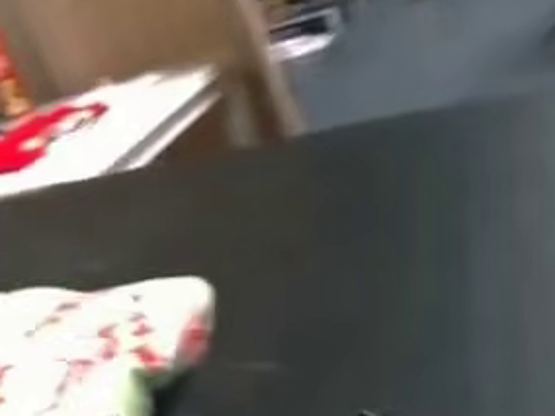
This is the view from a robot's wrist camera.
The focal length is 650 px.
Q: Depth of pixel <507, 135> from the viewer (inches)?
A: Roughly 21.4 in from the viewpoint.
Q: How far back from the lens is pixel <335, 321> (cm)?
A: That's 37.2 cm.
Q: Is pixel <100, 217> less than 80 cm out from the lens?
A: Yes
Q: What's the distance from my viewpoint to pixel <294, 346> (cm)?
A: Looks like 35.9 cm.
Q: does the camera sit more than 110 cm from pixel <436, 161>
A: No
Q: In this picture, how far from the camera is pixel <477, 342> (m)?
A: About 0.326 m from the camera.
